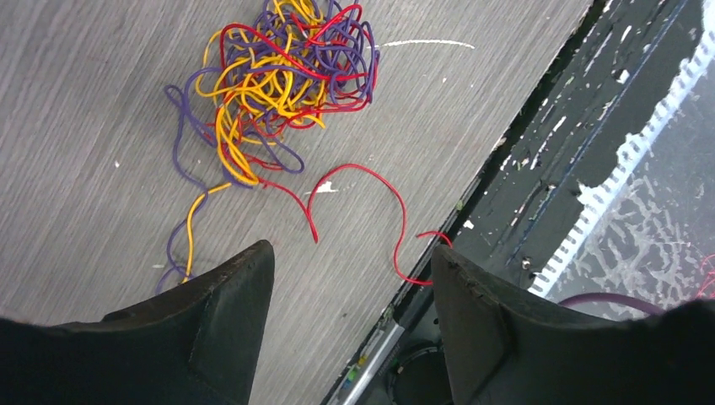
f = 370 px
Which is the more distant of point (346,113) and point (242,103)?
Point (346,113)
Tell me how far into the scene point (412,252) sits, measured from the camera. [millimetres] No need to be exact.
293 mm
depth of point (94,269)
[millimetres] No need to be exact.
227 mm
